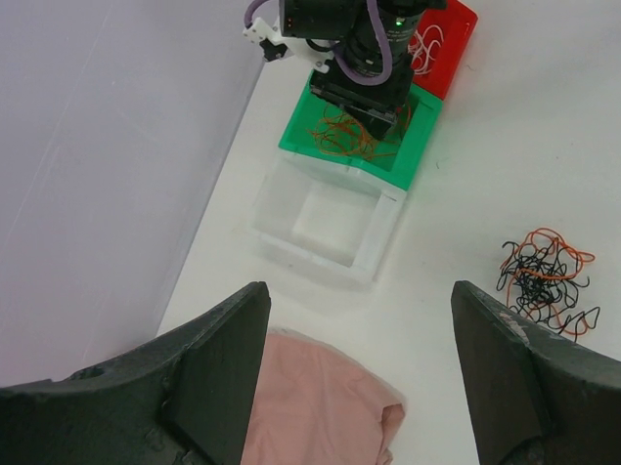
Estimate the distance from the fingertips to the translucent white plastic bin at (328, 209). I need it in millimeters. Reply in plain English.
The gap between the jaw tips and the translucent white plastic bin at (328, 209) is about 446 mm.
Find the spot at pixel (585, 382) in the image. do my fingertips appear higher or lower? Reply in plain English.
The fingertips are higher in the image.
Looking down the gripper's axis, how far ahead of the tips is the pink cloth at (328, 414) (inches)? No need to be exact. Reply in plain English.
The axial distance from the jaws to the pink cloth at (328, 414) is 3 in.
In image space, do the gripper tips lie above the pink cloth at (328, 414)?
Yes.
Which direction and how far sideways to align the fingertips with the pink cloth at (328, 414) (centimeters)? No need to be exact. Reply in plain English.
The sideways correction needed to align the end effector with the pink cloth at (328, 414) is 4 cm to the left.
